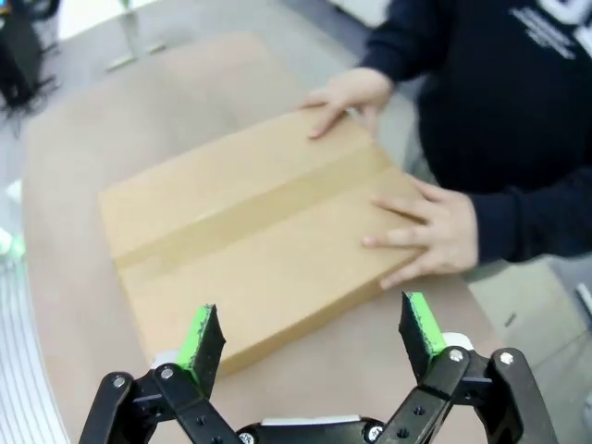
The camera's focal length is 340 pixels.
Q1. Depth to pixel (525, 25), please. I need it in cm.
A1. 28.9cm

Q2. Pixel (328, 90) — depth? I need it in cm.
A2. 43.6cm

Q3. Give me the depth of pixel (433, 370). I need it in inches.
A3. 3.3in

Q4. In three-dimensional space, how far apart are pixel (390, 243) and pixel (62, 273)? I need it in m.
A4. 0.464m

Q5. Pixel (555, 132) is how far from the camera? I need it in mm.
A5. 324mm

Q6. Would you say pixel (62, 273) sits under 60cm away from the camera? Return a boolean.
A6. True

